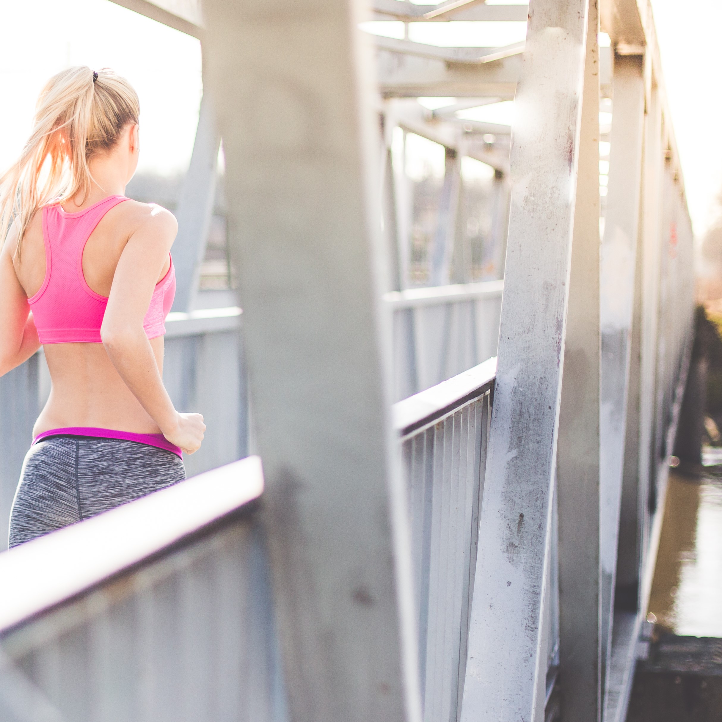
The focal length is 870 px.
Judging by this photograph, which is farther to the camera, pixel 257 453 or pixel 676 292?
pixel 676 292

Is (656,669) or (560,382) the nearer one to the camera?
(560,382)

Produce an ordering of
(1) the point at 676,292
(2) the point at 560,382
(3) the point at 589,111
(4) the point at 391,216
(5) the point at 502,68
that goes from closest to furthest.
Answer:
(2) the point at 560,382 < (3) the point at 589,111 < (5) the point at 502,68 < (4) the point at 391,216 < (1) the point at 676,292

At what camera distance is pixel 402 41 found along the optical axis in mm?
7288

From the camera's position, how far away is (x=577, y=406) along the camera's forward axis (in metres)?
2.99

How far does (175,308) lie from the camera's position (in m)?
5.32

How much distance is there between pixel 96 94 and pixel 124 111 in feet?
0.25

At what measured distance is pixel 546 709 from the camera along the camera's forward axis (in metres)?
3.15

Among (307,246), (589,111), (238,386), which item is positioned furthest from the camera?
(238,386)

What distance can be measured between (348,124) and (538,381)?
1.61 metres

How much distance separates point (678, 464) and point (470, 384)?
14789 mm

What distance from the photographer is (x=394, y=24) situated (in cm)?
753

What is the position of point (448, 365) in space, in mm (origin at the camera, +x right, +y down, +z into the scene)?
(1058, 59, 10500)

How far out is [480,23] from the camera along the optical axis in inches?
270

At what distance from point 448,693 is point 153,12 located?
407cm

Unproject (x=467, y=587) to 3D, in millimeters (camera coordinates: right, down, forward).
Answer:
(287, 609, 2337)

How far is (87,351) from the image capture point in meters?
1.90

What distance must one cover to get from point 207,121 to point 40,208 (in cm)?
379

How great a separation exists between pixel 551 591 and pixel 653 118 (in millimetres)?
3294

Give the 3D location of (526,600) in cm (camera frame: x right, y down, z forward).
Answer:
(41, 60, 216)

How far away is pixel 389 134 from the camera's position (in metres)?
9.06

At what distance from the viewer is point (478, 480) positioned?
2.39m

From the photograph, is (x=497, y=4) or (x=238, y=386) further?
(x=497, y=4)
